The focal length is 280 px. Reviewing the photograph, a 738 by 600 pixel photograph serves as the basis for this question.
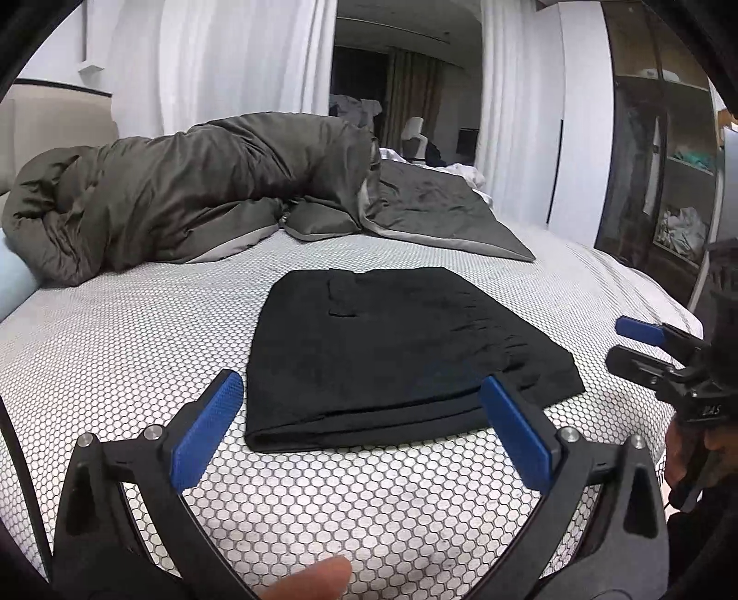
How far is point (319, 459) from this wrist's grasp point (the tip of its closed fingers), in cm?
12.6

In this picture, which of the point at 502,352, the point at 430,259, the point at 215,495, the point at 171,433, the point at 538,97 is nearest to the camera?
the point at 171,433

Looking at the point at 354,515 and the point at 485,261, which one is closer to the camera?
the point at 354,515

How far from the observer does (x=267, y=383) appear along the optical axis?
24.6 cm

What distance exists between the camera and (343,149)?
770mm

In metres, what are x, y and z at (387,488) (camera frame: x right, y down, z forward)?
(0.022, 0.145, 0.185)

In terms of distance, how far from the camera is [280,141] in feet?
2.483

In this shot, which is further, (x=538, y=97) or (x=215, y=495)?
(x=538, y=97)

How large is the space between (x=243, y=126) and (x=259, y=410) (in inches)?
35.75

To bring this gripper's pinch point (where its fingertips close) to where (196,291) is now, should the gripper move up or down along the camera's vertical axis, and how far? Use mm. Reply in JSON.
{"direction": "up", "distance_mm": 53}

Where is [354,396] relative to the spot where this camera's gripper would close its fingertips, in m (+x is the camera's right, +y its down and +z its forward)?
(-0.004, 0.047, 0.106)

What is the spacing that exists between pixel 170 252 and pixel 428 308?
59.4 cm

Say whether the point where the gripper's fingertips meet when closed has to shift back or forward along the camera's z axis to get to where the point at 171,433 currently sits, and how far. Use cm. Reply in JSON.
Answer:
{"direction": "back", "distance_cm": 7.0}

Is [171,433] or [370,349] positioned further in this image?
[370,349]

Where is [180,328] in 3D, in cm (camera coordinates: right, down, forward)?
(-25.9, 3.9, 35.4)

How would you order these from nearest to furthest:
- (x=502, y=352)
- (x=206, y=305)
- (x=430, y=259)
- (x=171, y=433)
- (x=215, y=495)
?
(x=171, y=433)
(x=215, y=495)
(x=502, y=352)
(x=206, y=305)
(x=430, y=259)

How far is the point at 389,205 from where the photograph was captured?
0.865m

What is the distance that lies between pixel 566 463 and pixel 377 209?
2.759 ft

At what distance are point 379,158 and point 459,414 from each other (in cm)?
87.7

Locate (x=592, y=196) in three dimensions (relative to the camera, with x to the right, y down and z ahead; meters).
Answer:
(1.978, -0.887, 1.663)

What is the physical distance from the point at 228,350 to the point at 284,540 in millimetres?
235

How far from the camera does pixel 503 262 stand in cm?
66.4

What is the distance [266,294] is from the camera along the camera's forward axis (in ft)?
1.528

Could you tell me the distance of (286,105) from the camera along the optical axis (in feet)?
6.301

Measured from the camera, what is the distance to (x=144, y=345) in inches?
12.09

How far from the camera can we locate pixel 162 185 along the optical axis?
0.501 m

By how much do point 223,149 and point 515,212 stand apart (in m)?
2.715
